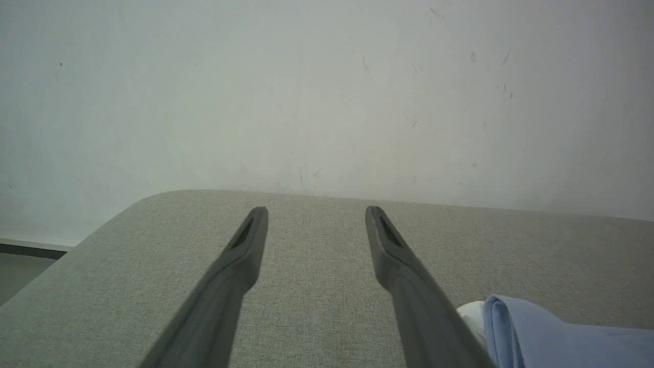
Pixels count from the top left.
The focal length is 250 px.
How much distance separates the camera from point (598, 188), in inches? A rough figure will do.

21

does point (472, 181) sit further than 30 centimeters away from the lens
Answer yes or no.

Yes

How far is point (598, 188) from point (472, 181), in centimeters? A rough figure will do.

30

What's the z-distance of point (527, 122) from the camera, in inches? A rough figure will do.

19

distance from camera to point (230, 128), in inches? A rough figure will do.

21

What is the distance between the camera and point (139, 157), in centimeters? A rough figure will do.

59

